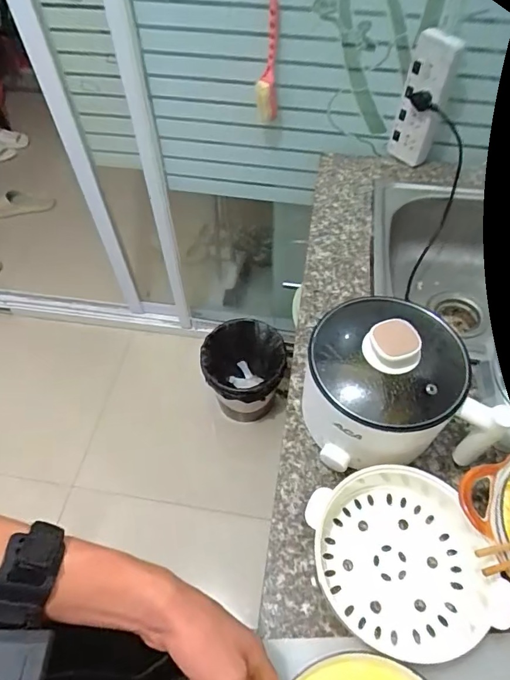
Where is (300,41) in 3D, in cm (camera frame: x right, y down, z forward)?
(8.3, -54.8, 81.8)

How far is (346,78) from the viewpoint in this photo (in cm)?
87.0

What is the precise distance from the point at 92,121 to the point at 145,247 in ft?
2.948

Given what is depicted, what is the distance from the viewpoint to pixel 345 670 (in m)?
0.408

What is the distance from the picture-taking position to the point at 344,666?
0.409m

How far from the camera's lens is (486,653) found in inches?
17.15

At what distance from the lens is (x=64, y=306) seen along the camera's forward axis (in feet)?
5.390

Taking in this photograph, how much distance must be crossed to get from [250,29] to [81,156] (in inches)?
21.58

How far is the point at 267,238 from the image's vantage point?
1.753 meters

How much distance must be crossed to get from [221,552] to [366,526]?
861 millimetres

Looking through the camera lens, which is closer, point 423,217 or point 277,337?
point 423,217

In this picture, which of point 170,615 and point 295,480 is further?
point 295,480

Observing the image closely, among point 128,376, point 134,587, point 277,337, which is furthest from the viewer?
point 128,376

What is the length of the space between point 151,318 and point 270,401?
0.544 metres

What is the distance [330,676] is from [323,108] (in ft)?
3.042

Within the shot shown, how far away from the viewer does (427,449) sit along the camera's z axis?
548 millimetres

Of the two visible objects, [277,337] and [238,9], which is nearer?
[238,9]

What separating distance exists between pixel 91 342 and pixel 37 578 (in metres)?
1.445

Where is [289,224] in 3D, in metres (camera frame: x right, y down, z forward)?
(0.103, -0.341, 1.312)

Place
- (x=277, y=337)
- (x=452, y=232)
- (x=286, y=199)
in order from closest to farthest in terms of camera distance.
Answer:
(x=452, y=232)
(x=286, y=199)
(x=277, y=337)

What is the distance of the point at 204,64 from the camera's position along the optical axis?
2.940ft

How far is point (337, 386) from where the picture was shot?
0.546m

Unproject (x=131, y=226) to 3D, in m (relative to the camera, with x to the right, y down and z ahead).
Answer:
(-0.514, -0.472, 1.855)
